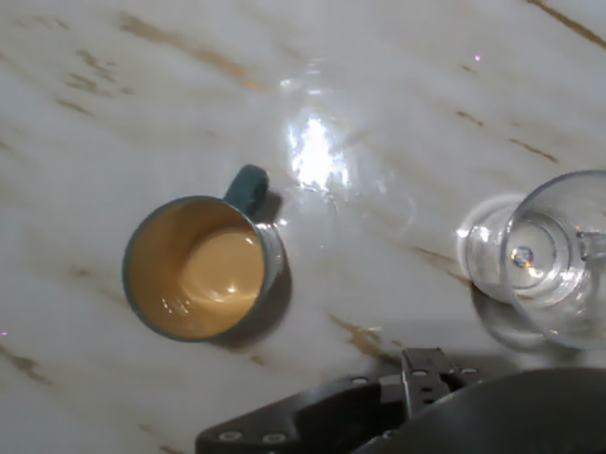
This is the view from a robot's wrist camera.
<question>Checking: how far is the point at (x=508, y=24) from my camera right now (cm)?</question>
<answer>Roughly 42.0 cm.</answer>
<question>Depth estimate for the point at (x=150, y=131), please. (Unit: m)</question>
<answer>Estimated at 0.437 m.</answer>
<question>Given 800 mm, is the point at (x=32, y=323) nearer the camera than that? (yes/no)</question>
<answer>yes</answer>
